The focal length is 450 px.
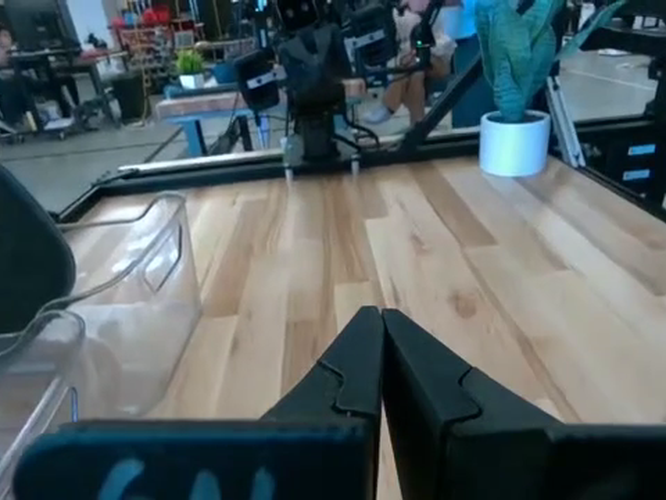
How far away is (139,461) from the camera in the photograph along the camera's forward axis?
35mm

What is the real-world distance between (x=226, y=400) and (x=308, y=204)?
35.5 centimetres

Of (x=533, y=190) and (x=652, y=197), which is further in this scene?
(x=652, y=197)

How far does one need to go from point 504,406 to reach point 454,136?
0.80 metres

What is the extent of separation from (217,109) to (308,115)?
126.8cm

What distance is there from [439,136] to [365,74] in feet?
0.91

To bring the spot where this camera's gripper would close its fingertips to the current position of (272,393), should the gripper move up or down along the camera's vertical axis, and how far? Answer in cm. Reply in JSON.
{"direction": "down", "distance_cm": 8.2}

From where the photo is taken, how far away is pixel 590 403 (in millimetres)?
278

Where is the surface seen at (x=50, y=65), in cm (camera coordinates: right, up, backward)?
(-256.3, 167.0, -413.5)

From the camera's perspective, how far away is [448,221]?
0.53 m

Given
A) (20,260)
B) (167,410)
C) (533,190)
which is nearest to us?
(167,410)

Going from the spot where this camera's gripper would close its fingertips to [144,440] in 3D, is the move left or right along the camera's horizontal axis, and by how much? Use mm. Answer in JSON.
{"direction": "left", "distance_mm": 28}

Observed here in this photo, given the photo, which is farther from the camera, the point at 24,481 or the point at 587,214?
the point at 587,214

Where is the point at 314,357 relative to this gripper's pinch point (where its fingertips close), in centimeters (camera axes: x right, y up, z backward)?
(-2.8, -6.3, -23.7)

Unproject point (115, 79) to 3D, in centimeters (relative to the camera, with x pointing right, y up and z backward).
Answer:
(-204.1, 159.9, -427.4)

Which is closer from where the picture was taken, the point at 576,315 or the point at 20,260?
the point at 576,315

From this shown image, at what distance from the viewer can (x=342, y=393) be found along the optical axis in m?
0.07

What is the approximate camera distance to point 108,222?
613mm

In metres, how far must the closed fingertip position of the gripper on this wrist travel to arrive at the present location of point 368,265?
0.35

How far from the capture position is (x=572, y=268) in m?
0.41

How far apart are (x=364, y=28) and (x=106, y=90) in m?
4.53

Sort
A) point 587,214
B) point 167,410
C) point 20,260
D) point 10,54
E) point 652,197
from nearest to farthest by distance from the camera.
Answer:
point 167,410
point 20,260
point 587,214
point 652,197
point 10,54

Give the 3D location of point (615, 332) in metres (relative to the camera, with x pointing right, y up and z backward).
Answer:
(0.213, -0.062, -0.330)

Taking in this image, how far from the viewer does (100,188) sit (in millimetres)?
781

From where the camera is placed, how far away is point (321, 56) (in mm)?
520

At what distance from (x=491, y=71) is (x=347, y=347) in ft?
2.23

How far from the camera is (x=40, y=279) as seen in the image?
16.60 inches
